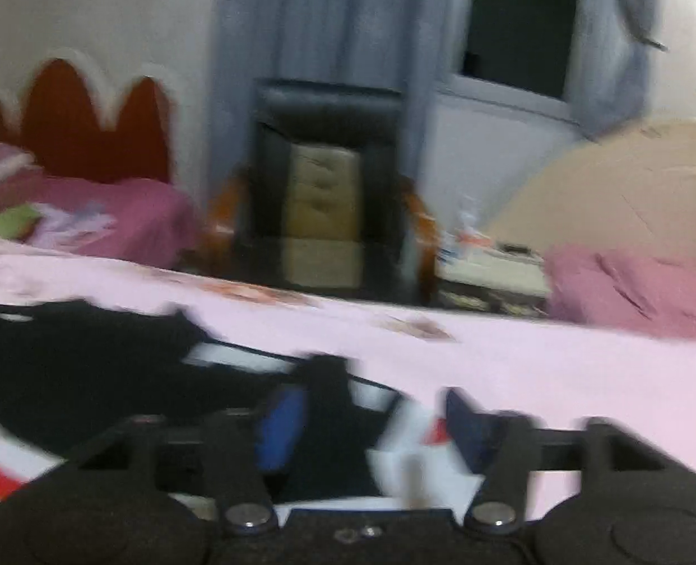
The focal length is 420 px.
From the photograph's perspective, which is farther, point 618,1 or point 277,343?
point 618,1

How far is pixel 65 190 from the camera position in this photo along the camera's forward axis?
1.36 meters

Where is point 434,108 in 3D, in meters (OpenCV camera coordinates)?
(0.262, -0.546, 1.200)

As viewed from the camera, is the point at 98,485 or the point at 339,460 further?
the point at 339,460

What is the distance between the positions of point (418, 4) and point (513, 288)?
37.23 inches

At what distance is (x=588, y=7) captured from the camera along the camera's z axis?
42.05 inches

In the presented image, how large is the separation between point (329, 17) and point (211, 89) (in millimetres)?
458

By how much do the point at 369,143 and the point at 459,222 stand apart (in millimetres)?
468

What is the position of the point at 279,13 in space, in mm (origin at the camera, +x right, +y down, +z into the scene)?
(-232, -865, 1119)

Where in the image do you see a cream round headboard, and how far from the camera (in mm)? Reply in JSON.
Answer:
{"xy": [663, 185], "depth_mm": 1179}

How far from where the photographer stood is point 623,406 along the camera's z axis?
0.751ft

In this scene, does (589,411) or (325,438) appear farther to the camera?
(589,411)

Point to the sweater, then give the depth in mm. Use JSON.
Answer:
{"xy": [75, 364], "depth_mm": 218}

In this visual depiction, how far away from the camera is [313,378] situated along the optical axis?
23.1 cm

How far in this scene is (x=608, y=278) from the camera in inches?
47.58

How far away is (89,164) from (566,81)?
188.9 centimetres

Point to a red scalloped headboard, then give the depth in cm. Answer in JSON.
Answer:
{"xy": [81, 123], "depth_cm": 138.0}

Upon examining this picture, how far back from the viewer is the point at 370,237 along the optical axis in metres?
1.25

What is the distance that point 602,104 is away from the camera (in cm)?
116.0

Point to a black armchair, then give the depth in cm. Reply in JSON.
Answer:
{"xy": [326, 185], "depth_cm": 118.5}

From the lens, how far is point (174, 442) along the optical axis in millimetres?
80
